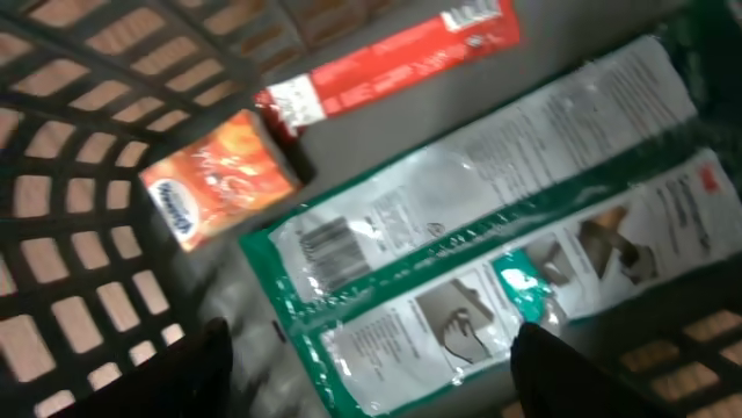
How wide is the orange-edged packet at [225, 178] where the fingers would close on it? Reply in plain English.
Looks like 4.8 cm.

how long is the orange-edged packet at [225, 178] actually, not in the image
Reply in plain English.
I'd put the orange-edged packet at [225, 178] at 7.3 cm.

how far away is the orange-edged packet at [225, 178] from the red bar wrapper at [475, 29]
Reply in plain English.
Straight line: 16.1 cm.

